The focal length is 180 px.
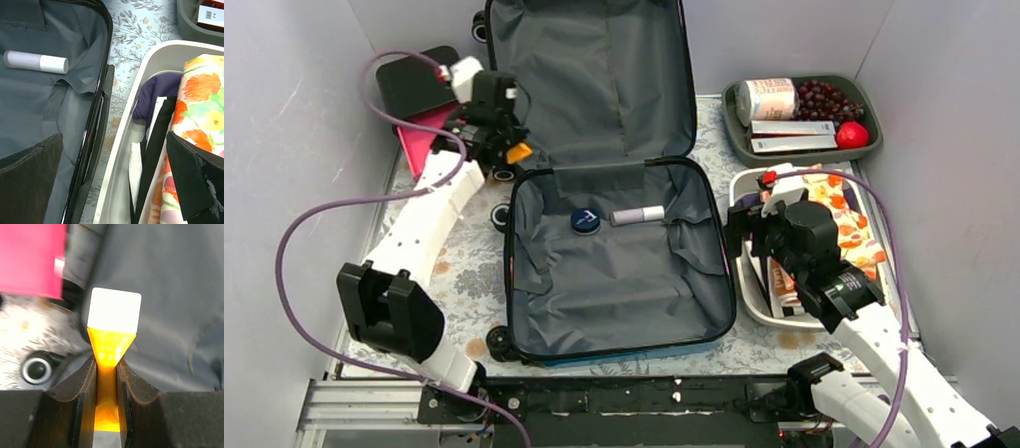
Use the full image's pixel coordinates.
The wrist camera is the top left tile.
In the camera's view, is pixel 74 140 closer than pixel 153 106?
Yes

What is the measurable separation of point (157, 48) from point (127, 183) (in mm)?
225

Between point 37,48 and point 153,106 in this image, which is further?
point 37,48

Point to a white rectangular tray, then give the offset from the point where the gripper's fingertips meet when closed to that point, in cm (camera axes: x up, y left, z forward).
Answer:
(127, 117), offset (1.4, -2.0, 10.6)

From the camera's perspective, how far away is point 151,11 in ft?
1.34

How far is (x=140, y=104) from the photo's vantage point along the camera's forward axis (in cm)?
29.9

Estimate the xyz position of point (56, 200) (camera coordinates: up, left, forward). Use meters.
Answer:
(-0.115, 0.073, 0.238)

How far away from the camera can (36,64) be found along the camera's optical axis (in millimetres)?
340

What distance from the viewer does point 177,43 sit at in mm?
288

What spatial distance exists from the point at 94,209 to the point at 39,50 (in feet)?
0.99

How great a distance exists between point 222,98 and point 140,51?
21.5 centimetres

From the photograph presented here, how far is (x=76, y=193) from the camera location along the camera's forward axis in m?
0.21

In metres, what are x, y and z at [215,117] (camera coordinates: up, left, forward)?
(-0.006, -0.118, 0.205)

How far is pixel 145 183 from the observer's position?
0.23 m

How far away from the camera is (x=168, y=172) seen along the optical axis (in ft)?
0.65

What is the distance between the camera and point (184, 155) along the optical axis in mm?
108

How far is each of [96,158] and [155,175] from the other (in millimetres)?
77

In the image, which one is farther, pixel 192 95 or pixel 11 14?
pixel 11 14
